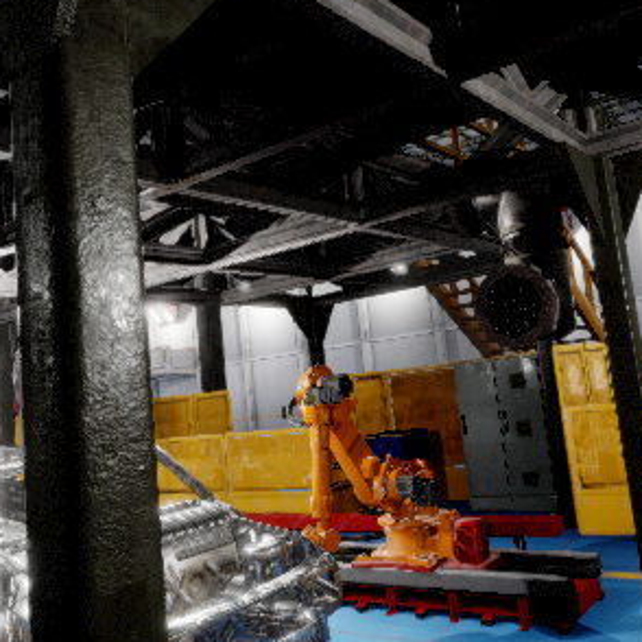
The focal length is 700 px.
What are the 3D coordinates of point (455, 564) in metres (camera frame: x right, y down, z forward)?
(1.22, 2.13, 6.21)

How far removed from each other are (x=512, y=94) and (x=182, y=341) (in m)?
39.0

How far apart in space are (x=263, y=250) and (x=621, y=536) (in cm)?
522

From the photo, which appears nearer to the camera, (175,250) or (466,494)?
(175,250)

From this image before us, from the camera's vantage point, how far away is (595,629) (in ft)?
17.4

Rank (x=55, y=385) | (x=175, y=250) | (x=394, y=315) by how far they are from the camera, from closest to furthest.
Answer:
(x=55, y=385)
(x=175, y=250)
(x=394, y=315)

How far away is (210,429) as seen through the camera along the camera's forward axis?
14582mm

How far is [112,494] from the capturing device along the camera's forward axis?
144 centimetres

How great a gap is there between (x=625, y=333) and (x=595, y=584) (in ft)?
8.34

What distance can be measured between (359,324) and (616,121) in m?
15.8

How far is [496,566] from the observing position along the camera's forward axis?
6209mm

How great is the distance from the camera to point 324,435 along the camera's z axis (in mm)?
5754

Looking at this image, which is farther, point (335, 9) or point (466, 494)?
point (466, 494)

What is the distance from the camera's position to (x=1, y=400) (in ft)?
31.5

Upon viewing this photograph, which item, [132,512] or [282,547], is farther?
[282,547]

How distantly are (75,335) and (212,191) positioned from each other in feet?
11.1

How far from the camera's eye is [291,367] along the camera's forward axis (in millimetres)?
35886

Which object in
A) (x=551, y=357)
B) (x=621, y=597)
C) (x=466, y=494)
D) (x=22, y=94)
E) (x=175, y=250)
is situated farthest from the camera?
(x=466, y=494)

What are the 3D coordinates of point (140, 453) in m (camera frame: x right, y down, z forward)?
(-0.36, 0.27, 1.50)

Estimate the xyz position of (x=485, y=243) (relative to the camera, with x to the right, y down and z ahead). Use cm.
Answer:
(195, -92, 793)

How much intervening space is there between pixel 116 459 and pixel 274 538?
3.67 m

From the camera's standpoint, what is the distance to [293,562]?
15.9 ft

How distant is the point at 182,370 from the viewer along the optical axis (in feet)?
131
